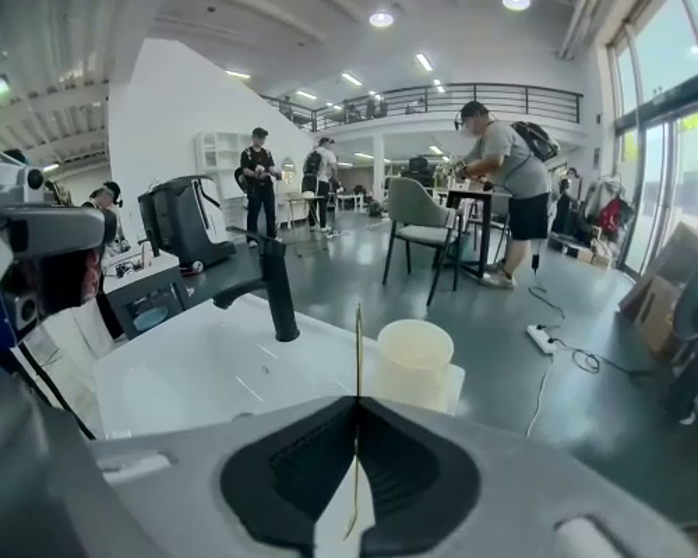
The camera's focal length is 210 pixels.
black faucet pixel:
(278, 288)
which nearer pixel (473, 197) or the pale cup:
the pale cup
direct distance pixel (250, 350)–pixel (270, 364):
2.2 inches
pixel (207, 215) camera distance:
83.0 inches
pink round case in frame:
NO
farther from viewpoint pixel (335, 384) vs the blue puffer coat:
not in frame
